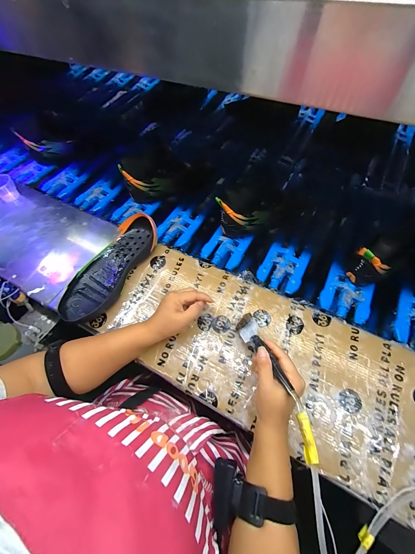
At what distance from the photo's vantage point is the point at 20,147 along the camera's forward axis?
88.0 centimetres

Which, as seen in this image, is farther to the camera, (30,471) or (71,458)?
(71,458)

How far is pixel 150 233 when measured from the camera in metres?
0.553

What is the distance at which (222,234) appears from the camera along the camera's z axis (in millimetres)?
623

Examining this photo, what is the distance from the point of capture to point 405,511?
32.2cm

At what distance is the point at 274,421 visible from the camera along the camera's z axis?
0.327 meters

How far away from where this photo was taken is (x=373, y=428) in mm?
367

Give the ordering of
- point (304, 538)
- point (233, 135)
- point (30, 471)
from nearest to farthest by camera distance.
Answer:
1. point (30, 471)
2. point (233, 135)
3. point (304, 538)

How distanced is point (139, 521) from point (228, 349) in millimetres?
273

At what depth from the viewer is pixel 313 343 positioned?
435 millimetres

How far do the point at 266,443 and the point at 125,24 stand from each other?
1.777 feet

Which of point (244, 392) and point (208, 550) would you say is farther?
point (244, 392)

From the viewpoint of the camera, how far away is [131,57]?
1.029 feet

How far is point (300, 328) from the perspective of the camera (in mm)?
451

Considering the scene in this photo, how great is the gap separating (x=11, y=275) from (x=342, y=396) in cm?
69.7

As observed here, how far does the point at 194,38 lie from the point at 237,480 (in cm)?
54.2

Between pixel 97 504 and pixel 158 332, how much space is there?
23.6cm

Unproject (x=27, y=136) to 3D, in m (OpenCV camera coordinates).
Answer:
(-0.540, -0.420, 0.746)

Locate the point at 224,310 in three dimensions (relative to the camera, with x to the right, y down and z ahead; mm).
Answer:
(33, 65, 476)

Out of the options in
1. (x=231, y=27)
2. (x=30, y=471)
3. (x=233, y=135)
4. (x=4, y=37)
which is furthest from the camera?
(x=233, y=135)

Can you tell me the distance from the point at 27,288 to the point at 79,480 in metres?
0.470

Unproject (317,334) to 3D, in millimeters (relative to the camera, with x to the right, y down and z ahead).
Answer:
(195, 102, 442)

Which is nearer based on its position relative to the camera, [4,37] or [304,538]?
[4,37]
